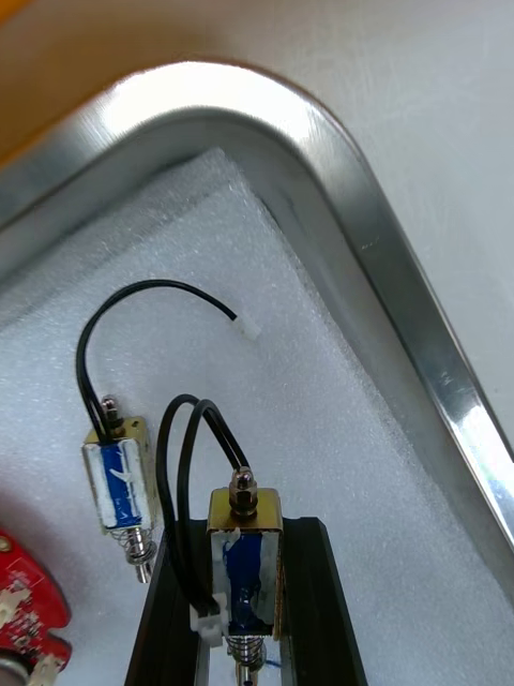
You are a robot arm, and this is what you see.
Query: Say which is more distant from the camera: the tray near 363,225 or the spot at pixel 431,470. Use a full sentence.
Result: When the tray near 363,225 and the spot at pixel 431,470 are compared by camera distance, the farther is the spot at pixel 431,470.
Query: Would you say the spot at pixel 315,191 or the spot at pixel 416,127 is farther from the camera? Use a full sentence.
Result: Of the spot at pixel 315,191 and the spot at pixel 416,127, the one farther from the camera is the spot at pixel 416,127.
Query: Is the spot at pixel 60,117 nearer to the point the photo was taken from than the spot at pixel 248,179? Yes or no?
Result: yes
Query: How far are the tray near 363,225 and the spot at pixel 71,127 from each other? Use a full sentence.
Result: The actual distance between the tray near 363,225 and the spot at pixel 71,127 is close to 6.3 cm.
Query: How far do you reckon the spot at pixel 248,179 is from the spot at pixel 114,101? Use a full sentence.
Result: The straight-line distance between the spot at pixel 248,179 and the spot at pixel 114,101 is 3.8 cm.
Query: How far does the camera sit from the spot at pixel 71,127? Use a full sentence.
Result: From where the picture was taken, the spot at pixel 71,127 is about 8.4 cm away.
